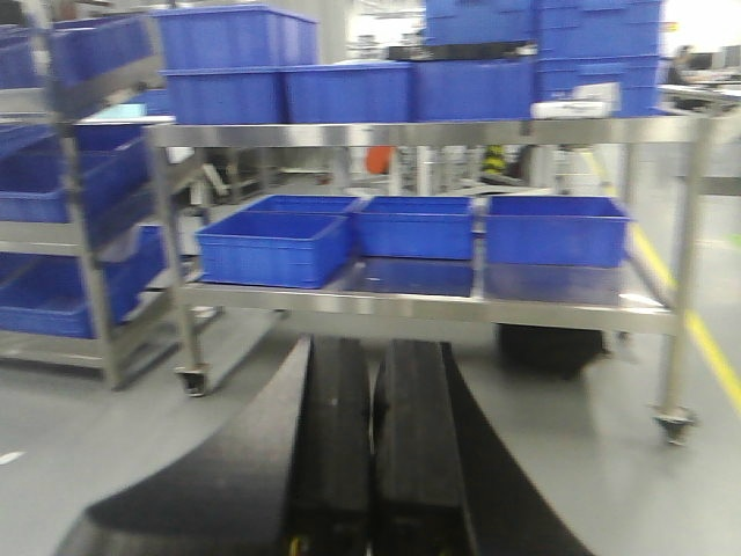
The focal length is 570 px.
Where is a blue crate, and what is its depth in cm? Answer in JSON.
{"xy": [530, 231], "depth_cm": 180.9}
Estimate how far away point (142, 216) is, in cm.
207.0
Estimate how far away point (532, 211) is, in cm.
200.1
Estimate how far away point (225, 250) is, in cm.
178.3
